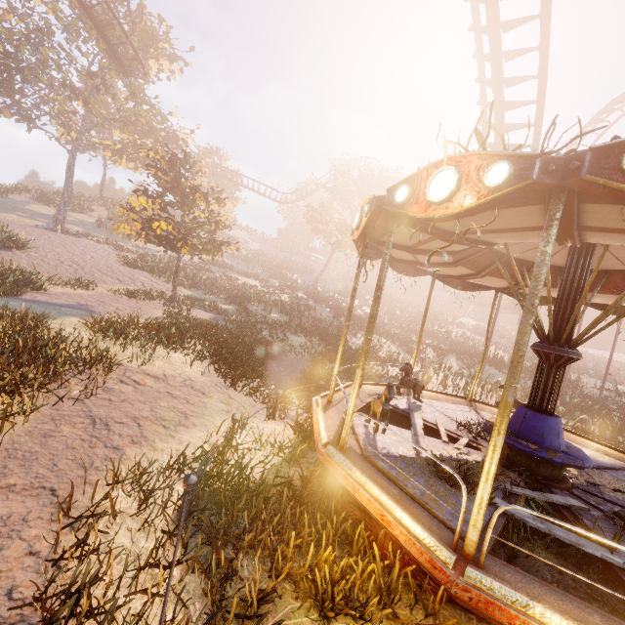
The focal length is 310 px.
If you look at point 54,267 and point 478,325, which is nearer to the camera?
point 54,267

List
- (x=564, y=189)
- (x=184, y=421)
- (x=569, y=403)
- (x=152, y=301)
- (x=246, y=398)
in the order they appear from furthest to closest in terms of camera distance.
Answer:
(x=569, y=403) → (x=152, y=301) → (x=246, y=398) → (x=184, y=421) → (x=564, y=189)

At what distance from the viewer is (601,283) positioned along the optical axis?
611cm

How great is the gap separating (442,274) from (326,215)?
2743 centimetres

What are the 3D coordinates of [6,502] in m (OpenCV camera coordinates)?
(-3.15, 1.96, 3.22)

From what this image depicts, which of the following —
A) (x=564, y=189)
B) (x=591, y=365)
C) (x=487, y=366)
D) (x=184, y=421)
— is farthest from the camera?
(x=591, y=365)

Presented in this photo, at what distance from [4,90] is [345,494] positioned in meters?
32.4

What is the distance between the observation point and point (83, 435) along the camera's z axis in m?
4.34

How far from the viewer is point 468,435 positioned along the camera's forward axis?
256 inches

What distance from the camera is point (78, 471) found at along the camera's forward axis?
3.86 metres

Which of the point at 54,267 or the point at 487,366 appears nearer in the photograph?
the point at 54,267

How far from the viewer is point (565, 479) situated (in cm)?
533

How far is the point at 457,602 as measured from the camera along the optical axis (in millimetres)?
2863

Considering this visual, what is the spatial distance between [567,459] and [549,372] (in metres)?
1.39

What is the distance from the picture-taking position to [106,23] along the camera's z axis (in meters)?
19.8

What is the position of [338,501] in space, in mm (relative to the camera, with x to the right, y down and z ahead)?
(383, 2799, 4629)

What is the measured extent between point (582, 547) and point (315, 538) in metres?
3.07

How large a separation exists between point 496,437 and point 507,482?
111 inches

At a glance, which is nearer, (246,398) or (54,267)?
(246,398)

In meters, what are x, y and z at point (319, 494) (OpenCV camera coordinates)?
(0.12, 3.06, 5.25)

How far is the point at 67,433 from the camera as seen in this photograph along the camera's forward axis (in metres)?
4.28

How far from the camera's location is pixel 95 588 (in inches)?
114

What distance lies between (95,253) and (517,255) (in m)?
25.2
